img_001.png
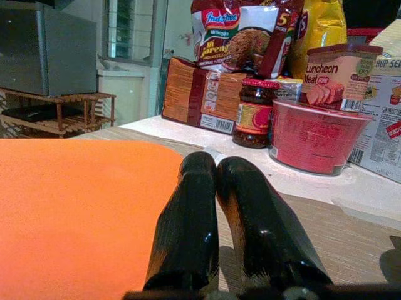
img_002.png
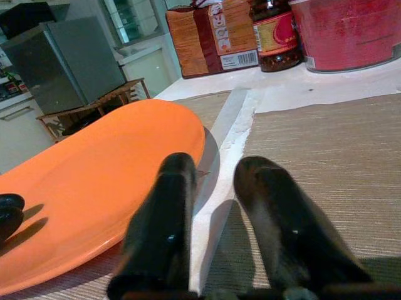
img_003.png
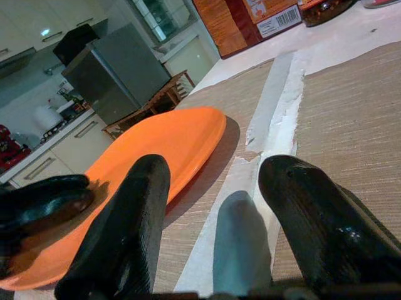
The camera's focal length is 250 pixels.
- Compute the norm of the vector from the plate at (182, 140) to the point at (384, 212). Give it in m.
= 0.175
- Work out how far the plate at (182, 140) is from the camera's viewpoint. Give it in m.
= 0.240
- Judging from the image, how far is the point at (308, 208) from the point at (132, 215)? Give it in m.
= 0.048
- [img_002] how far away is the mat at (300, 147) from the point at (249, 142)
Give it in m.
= 0.042
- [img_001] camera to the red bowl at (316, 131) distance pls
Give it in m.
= 0.316
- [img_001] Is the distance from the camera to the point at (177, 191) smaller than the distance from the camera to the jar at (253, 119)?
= yes
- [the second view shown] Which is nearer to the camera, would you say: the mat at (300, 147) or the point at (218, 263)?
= point at (218, 263)
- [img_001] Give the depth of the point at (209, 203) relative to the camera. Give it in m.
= 0.067
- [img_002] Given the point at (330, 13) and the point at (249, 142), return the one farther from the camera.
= point at (330, 13)
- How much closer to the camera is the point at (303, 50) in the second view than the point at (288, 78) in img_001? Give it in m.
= 0.124
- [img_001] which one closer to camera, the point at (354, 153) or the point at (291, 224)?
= point at (291, 224)
